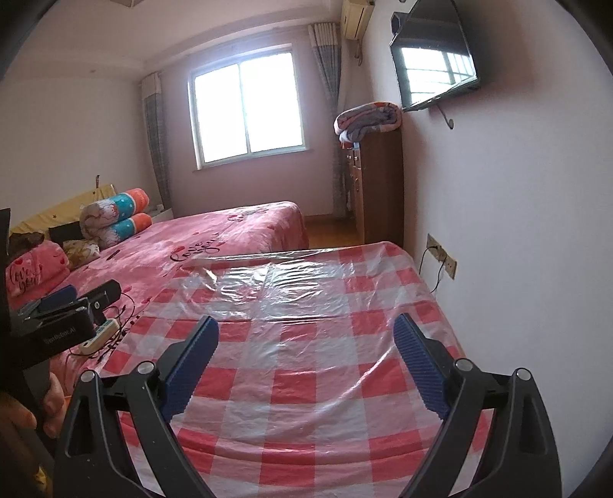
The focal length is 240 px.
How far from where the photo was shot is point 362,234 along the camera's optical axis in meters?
1.838

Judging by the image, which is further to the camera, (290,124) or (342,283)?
(290,124)

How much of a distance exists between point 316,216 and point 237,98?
1816 millimetres

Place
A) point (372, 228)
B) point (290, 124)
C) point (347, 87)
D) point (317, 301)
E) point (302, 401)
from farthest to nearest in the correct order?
point (290, 124)
point (347, 87)
point (372, 228)
point (317, 301)
point (302, 401)

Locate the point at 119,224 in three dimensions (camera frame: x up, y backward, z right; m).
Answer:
(0.219, -1.574, -1.628)

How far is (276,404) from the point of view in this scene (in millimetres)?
240

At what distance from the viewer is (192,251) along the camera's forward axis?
1.026m

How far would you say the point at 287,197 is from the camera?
277.8 cm

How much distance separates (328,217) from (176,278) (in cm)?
236.7

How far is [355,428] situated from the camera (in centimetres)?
19.9

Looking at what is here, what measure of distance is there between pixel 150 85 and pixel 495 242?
12.420 feet

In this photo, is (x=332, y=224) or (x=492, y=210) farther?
(x=332, y=224)

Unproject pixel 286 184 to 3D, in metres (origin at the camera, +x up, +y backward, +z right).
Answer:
(0.766, -2.718, -0.238)

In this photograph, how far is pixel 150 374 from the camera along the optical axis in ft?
0.207

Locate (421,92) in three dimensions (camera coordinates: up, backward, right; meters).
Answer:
(0.713, -0.806, 0.520)

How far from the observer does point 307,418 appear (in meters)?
0.219

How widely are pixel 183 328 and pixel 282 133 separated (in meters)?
2.657

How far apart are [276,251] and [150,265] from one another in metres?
0.649

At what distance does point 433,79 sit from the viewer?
66.3 cm

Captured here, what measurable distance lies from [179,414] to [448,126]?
1.188 metres

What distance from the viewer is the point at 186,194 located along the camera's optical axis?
2806mm

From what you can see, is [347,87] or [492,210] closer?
[492,210]

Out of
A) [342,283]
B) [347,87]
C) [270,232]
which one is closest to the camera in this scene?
[342,283]
